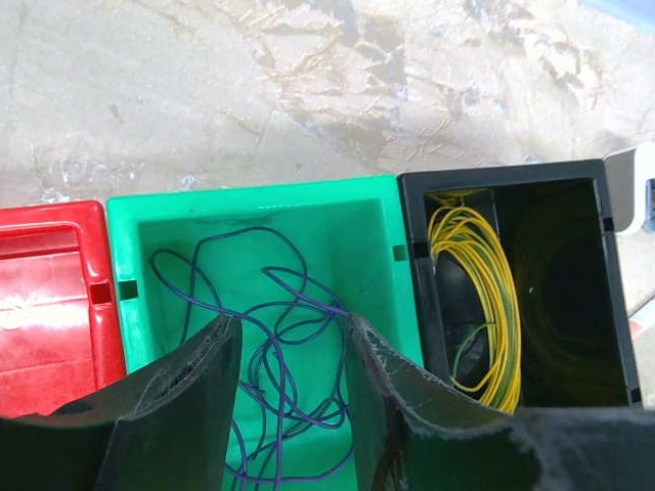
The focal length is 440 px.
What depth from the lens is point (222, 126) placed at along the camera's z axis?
254mm

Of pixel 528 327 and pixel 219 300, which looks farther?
pixel 528 327

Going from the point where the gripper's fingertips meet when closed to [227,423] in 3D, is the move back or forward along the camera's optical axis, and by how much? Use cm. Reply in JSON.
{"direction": "back", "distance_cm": 2.3}

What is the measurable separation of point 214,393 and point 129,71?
0.679ft

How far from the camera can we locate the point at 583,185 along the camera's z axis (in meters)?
0.235

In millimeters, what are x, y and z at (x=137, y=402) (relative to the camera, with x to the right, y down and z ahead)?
(-32, 27, 73)

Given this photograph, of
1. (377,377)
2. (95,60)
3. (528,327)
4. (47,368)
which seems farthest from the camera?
(528,327)

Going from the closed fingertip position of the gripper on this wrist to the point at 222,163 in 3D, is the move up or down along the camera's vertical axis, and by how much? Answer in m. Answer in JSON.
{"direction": "up", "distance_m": 0.074}

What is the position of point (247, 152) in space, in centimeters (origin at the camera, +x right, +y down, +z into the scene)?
(-4.7, -5.4, 25.7)

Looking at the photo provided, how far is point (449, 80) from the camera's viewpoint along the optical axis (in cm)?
30.3

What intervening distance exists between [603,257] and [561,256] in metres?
0.027

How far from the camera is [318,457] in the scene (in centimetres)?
25.2

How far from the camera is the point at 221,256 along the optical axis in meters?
0.243

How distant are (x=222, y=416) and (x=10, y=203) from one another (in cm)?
18.2

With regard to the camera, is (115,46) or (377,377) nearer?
(377,377)

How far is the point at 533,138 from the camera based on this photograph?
32.1 cm

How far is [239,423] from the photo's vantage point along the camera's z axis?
24.0cm

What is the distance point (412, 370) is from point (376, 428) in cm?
1.6

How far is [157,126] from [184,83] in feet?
0.099

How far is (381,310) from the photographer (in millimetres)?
205

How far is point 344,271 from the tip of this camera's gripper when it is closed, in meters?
0.100

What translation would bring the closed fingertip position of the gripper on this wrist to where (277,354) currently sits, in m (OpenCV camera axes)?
(-0.016, 0.034, 0.096)

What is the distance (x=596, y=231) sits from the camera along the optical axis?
0.232 meters

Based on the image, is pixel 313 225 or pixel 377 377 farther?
pixel 313 225

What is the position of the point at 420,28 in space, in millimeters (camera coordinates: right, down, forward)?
(63, -147, 300)

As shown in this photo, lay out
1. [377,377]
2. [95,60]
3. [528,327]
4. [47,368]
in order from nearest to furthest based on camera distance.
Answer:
[377,377] < [47,368] < [95,60] < [528,327]

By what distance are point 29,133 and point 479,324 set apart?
0.286 meters
